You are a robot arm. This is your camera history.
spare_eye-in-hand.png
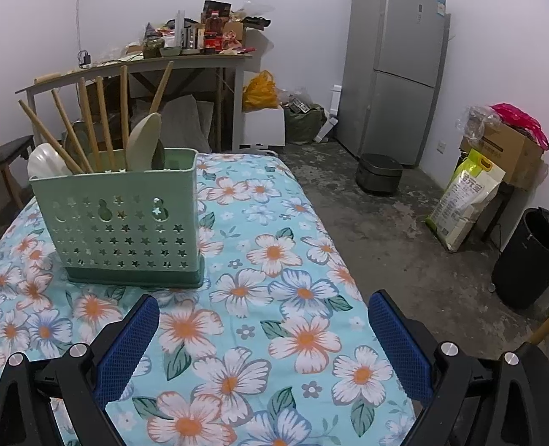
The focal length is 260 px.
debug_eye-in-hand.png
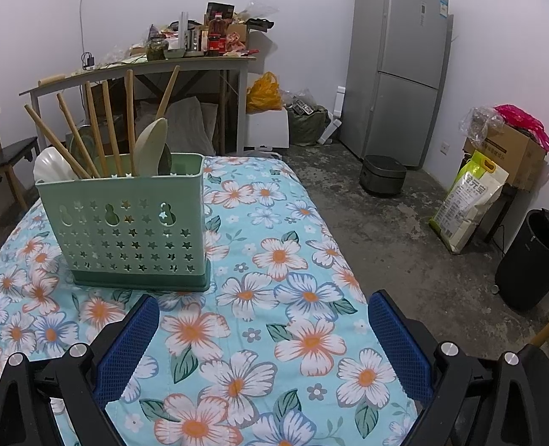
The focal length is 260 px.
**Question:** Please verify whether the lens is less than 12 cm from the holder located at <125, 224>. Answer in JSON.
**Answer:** {"result": false}

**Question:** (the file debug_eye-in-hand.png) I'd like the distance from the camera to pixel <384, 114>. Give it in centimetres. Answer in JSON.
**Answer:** {"result_cm": 169.7}

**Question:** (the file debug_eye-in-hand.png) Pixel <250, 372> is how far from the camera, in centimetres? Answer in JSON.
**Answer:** {"result_cm": 20.6}

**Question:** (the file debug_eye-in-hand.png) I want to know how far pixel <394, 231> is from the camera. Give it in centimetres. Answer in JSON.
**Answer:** {"result_cm": 126.1}

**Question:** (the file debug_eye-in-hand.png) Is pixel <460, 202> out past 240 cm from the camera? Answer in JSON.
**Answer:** {"result": false}

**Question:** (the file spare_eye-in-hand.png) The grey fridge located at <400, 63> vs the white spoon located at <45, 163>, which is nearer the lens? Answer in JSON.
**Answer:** {"result": "white spoon"}

